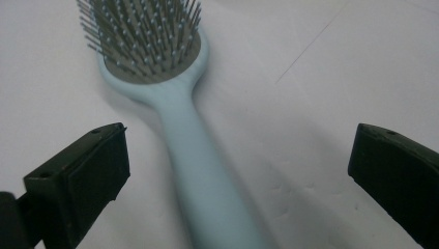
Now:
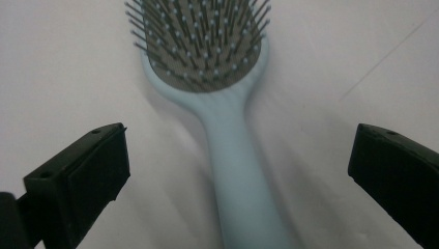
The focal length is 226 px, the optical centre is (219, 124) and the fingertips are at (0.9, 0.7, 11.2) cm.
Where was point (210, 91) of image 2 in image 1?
[160, 82]
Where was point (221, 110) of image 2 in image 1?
[172, 98]
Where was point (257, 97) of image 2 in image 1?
[205, 89]
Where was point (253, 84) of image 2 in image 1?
[197, 73]
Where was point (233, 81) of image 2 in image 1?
[179, 71]
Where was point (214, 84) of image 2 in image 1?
[163, 75]
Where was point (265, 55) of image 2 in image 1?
[204, 49]
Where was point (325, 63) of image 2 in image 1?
[259, 55]
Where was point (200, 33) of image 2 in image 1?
[144, 30]
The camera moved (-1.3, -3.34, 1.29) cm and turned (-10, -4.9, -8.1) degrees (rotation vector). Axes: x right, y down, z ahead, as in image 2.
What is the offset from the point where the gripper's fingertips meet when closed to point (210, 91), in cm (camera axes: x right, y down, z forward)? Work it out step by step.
Match in image 1: (160, 82)
Lens distortion: small
Without the rotation = (160, 82) rotated by (10, 4.9, 8.1) degrees = (187, 34)
Parallax in y = 34 - 91 = -57 px
Pixels from centre = 34 - 124 = -90 px
Depth = (focal length * move down - pixels from centre * move ahead) / parallax = (226 * (-3.34) - (-90) * 1.29) / (-57) = (-754.84 - (-116.1)) / (-57) = -638.74 / (-57) = 11.2 cm
Right of the camera = (x - centre x) * depth / focal length = (210 - 219) * 11.2 / 226 = -0.4 cm
Down from the camera = (y - centre y) * depth / focal length = (91 - 124) * 11.2 / 226 = -1.6 cm
From the fingertips = (right, down, depth) - fingertips = (-0.4, -1.6, 11.2) - (0.9, 0.7, 11.2) = (-1.3, -2.3, 0.0) cm
Would the fingertips close on that exact spot? no
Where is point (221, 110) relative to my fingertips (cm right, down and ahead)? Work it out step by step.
Match in image 1: (172, 98)
Lens distortion: small
Without the rotation = (172, 98) rotated by (10, 4.9, 8.1) degrees = (197, 52)
Parallax in y = 52 - 110 = -58 px
Pixels from centre = 52 - 124 = -72 px
Depth = (focal length * move down - pixels from centre * move ahead) / parallax = (226 * (-3.34) - (-72) * 1.29) / (-58) = (-754.84 - (-92.88)) / (-58) = -661.96 / (-58) = 11.4 cm
Right of the camera = (x - centre x) * depth / focal length = (221 - 219) * 11.4 / 226 = 0.1 cm
Down from the camera = (y - centre y) * depth / focal length = (110 - 124) * 11.4 / 226 = -0.7 cm
From the fingertips = (right, down, depth) - fingertips = (0.1, -0.7, 11.4) - (0.9, 0.7, 11.2) = (-0.8, -1.4, 0.2) cm
Would the fingertips close on that exact spot? maybe
